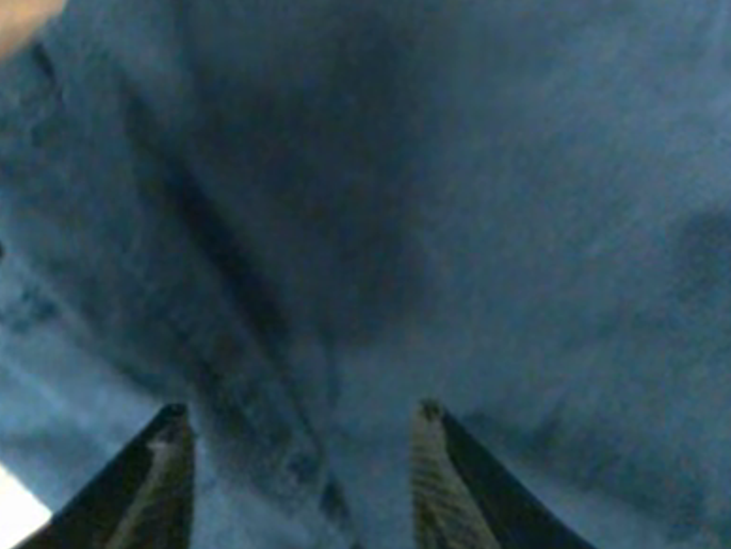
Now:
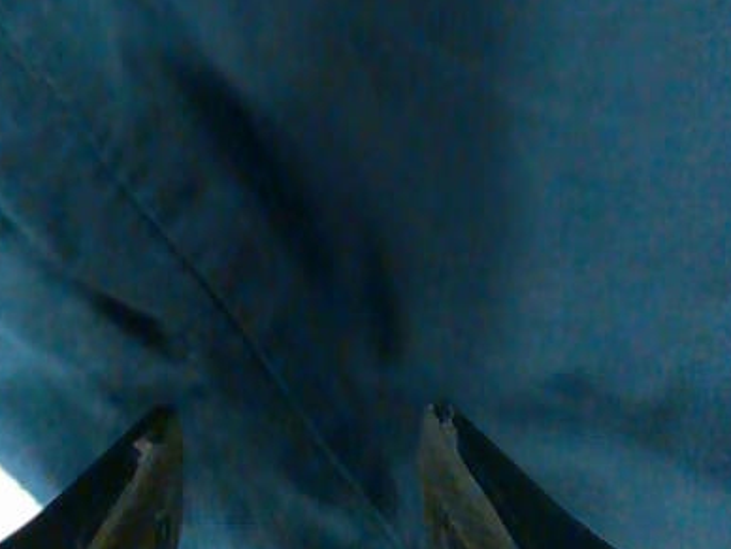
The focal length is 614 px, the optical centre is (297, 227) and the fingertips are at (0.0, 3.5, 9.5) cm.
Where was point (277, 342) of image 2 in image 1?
[250, 393]
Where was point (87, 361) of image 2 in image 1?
[107, 411]
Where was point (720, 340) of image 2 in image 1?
[577, 383]
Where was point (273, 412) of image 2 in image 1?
[248, 447]
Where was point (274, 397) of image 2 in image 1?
[249, 435]
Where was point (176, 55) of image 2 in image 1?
[174, 180]
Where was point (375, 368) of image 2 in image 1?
[325, 412]
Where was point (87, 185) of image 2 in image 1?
[113, 281]
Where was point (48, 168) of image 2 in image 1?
[85, 269]
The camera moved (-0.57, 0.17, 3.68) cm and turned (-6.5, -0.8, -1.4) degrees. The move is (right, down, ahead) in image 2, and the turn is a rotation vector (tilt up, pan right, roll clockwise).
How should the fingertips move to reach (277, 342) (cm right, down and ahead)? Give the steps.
Same point in image 1: (250, 393)
Lens distortion: small, but the point shifts too little to triangulate reliably
Estimated depth ≈ 11.1 cm
Right of the camera = (x - centre x) × depth / focal length = (277 - 297) × 11.1 / 614 = -0.4 cm
Down from the camera = (y - centre y) × depth / focal length = (342 - 227) × 11.1 / 614 = 2.1 cm
From the fingertips = (right, down, depth) - fingertips = (-0.4, 2.1, 11.1) - (0.0, 3.5, 9.5) = (-0.4, -1.4, 1.6) cm
Is that point where the fingertips would close? no
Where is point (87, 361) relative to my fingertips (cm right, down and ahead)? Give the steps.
Same point in image 1: (107, 411)
Lens distortion: small
With the camera's turn undone = (107, 411) rotated by (6.5, 0.8, 1.4) degrees = (118, 332)
Disparity in x = 118 - 87 = 31 px
Pixels from centre = 118 - 297 = -179 px
Depth = (focal length × move right - pixels from centre × move ahead) / disparity = (614 × (-0.57) - (-179) × 3.68) / 31 = (-349.98 - (-658.72)) / 31 = 308.74 / 31 = 10.0 cm
Right of the camera = (x - centre x) × depth / focal length = (87 - 297) × 10.0 / 614 = -3.4 cm
Down from the camera = (y - centre y) × depth / focal length = (361 - 227) × 10.0 / 614 = 2.2 cm
From the fingertips = (right, down, depth) - fingertips = (-3.4, 2.2, 10.0) - (0.0, 3.5, 9.5) = (-3.4, -1.3, 0.5) cm
Is that point where the fingertips would close? maybe
